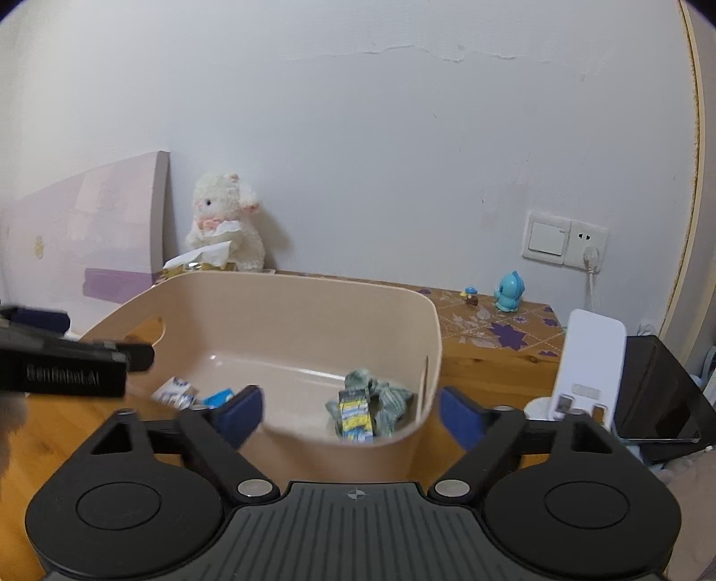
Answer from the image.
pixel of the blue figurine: column 507, row 292
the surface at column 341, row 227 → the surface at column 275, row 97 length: 28.9 cm
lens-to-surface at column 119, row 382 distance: 12.6 cm
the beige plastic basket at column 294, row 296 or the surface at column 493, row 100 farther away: the surface at column 493, row 100
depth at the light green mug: no light green mug in this image
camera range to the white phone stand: 24.6 cm
